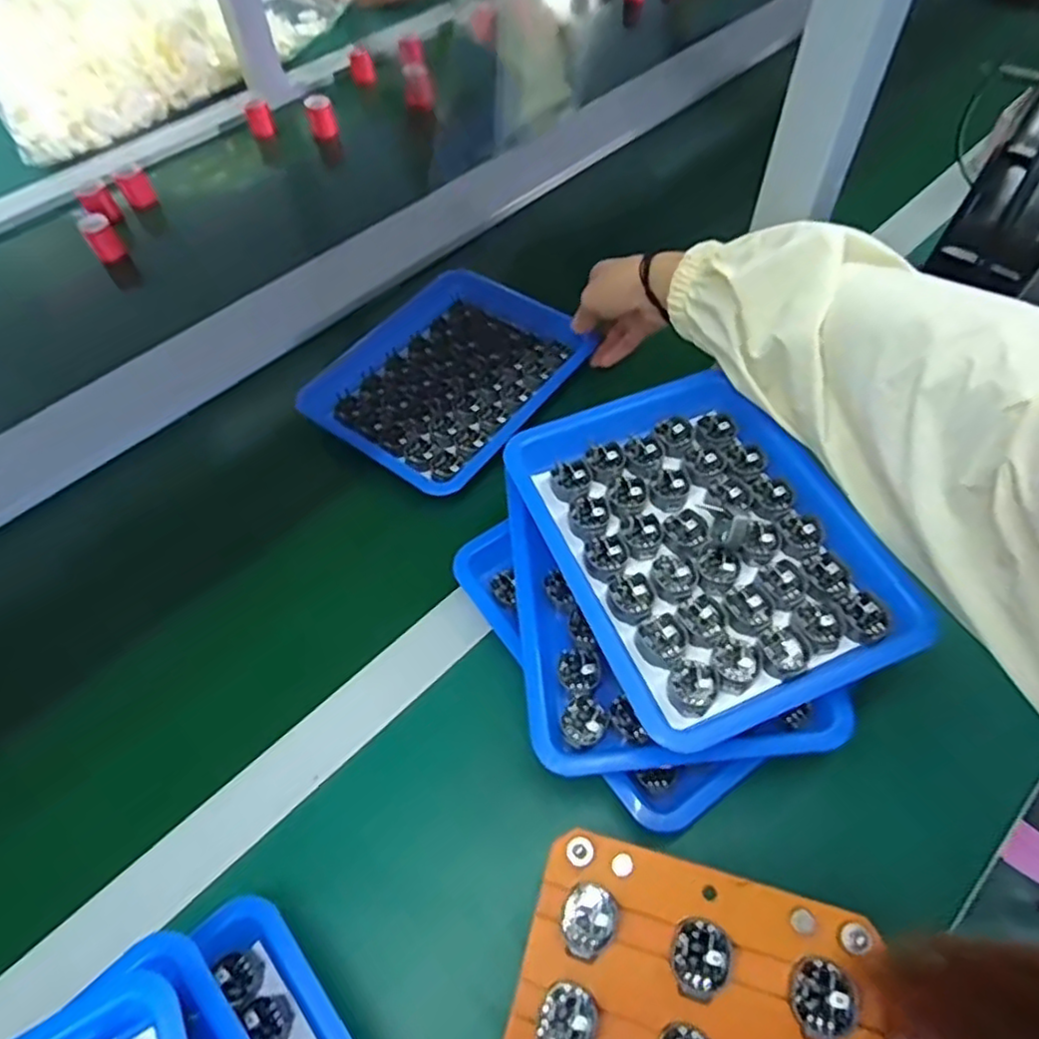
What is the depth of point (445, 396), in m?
0.578
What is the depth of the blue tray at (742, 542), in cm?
40.7
